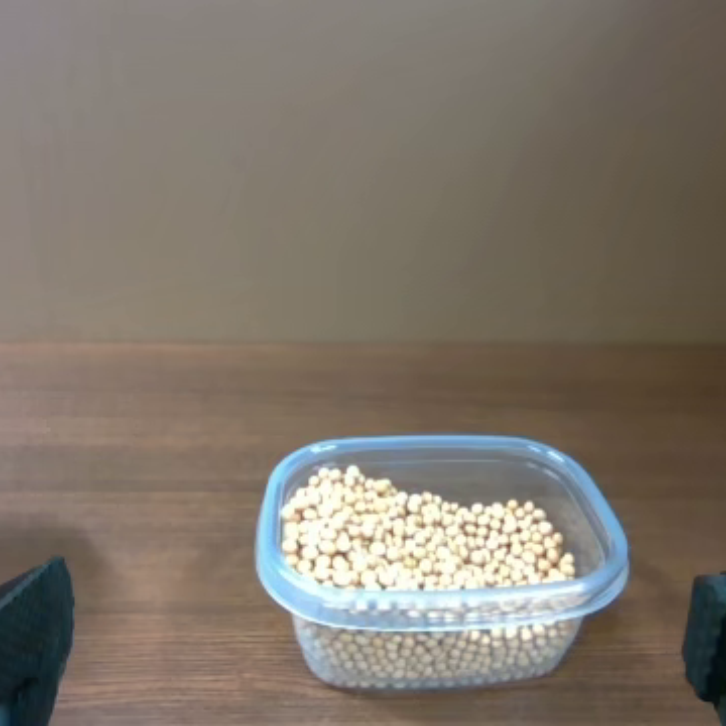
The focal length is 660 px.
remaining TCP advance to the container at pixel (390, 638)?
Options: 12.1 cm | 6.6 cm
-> 12.1 cm
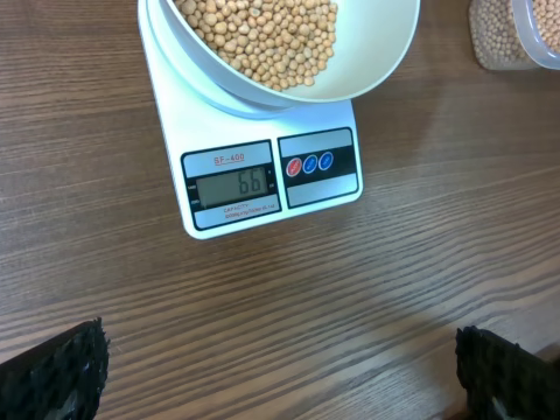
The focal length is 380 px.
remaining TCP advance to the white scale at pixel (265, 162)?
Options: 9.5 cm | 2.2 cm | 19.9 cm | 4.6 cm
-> 19.9 cm
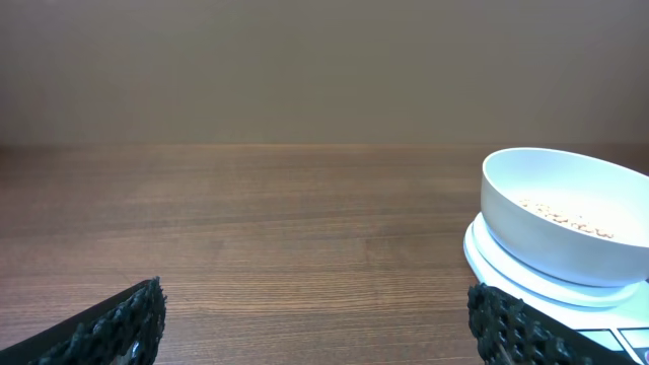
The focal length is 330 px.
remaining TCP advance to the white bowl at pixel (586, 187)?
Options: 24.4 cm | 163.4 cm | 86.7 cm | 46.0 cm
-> 24.4 cm
